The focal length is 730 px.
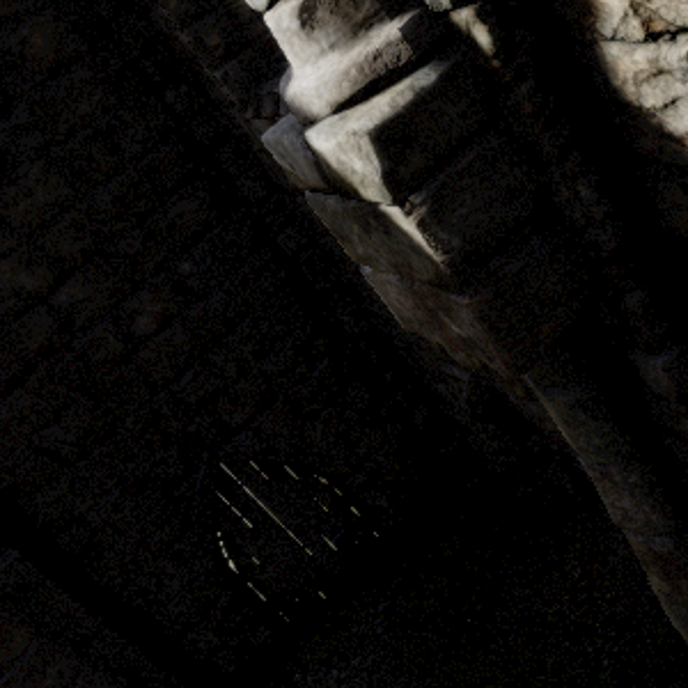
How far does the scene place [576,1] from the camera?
2.18 metres

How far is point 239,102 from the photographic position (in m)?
5.80

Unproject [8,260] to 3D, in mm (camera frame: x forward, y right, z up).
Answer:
(6591, -2920, 772)

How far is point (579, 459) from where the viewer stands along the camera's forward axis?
5.82 metres

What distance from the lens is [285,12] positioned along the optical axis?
2.54 meters

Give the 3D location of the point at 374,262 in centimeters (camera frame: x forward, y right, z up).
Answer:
(331, 15, 39)

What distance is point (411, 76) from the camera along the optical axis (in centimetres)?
245

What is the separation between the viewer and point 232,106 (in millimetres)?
5988

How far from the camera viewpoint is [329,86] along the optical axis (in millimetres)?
2570

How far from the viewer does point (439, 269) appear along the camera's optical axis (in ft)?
8.96

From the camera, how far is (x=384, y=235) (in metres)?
2.92

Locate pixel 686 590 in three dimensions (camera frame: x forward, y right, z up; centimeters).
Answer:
(427, 200, -140)
